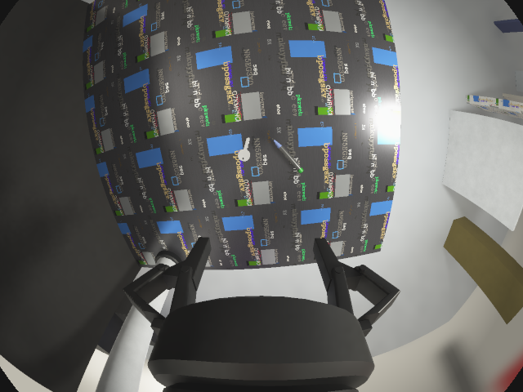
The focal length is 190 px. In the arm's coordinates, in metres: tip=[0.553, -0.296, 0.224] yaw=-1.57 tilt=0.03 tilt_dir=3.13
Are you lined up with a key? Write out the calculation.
Key: pixel (244, 152)
Going straight down, the gripper lands at: (262, 154)
Offset right in the picture ≈ -0.037 m
Offset up in the picture ≈ 0.005 m
Picture right, in the arm's axes = (cos(yaw), sin(yaw)) = (cos(-1.57), sin(-1.57)) = (0.001, -1.000)
Picture up, in the arm's axes = (-sin(yaw), cos(yaw)) = (1.000, 0.001)
Move = offset right × picture right + offset up × picture up = -0.037 × (0.001, -1.000) + 0.005 × (1.000, 0.001) = (0.005, 0.037) m
New position = tip + move = (0.553, -0.296) + (0.005, 0.037) = (0.558, -0.259) m
Length of the move = √(0.005² + 0.037²) = 0.037 m
Lined up (within 0.02 m)? 0.037 ≥ 0.02, so no
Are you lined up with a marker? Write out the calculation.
Marker: pixel (288, 157)
Going straight down, the gripper lands at: (262, 154)
Offset right in the picture ≈ 0.053 m
Offset up in the picture ≈ -0.003 m
Picture right, in the arm's axes = (cos(yaw), sin(yaw)) = (cos(-1.57), sin(-1.57)) = (0.001, -1.000)
Picture up, in the arm's axes = (-sin(yaw), cos(yaw)) = (1.000, 0.001)
Move = offset right × picture right + offset up × picture up = 0.053 × (0.001, -1.000) + (-0.003) × (1.000, 0.001) = (-0.003, -0.053) m
New position = tip + move = (0.553, -0.296) + (-0.003, -0.053) = (0.550, -0.349) m
Length of the move = √((-0.003)² + (-0.053)²) = 0.053 m
Lined up (within 0.02 m)? 0.053 ≥ 0.02, so no
